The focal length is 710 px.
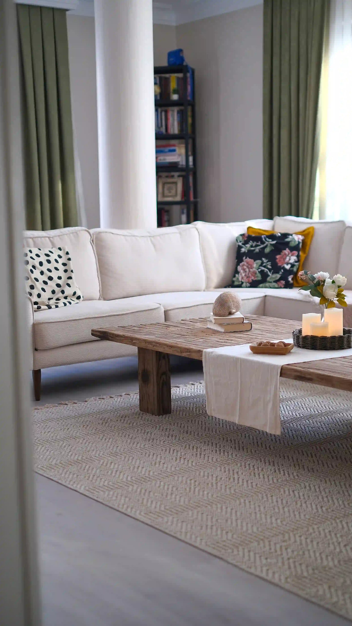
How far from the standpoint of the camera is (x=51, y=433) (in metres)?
3.02

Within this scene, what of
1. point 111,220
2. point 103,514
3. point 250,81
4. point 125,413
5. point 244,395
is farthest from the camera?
point 250,81

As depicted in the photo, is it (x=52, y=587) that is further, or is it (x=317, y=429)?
(x=317, y=429)

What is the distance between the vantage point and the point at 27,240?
413cm

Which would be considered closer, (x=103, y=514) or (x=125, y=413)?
(x=103, y=514)

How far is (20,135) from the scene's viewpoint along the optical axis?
0.85m

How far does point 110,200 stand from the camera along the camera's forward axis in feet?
17.5

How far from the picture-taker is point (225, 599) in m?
1.66

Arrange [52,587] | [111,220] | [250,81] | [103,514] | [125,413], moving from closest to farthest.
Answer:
[52,587], [103,514], [125,413], [111,220], [250,81]

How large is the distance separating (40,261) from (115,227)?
1501mm

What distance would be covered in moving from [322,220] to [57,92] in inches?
108

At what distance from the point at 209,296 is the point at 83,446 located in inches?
66.8

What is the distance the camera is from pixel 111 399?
360cm

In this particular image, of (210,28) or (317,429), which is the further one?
(210,28)

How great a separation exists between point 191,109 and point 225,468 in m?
4.80

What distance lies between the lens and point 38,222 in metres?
6.06

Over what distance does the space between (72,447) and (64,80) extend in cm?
422

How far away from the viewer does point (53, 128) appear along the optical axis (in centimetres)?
611

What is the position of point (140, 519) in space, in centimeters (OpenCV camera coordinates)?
(-10, 62, 212)

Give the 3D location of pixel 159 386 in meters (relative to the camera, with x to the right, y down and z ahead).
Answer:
(-0.08, 0.34, 3.25)

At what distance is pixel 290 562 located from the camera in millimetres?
1828

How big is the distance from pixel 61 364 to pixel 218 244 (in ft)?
5.44

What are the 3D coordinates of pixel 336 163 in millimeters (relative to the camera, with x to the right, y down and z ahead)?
(1282, -1190, 5668)
